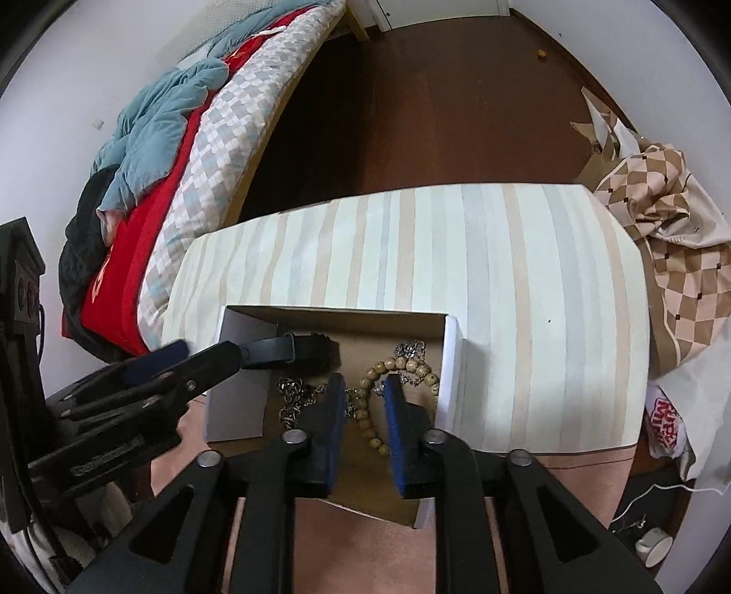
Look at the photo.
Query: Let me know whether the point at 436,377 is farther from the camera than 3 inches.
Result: Yes.
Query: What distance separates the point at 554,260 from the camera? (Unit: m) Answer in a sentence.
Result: In this image, the depth of the point at 554,260 is roughly 0.176 metres.
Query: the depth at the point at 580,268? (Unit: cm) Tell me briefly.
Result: The point at 580,268 is at a depth of 16.4 centimetres.
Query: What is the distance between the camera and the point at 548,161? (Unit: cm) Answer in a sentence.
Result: The camera is separated from the point at 548,161 by 60.8 centimetres.
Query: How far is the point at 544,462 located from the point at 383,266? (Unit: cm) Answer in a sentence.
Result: The segment joining the point at 544,462 and the point at 383,266 has a length of 20.2 centimetres.
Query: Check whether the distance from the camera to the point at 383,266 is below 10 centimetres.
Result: No.
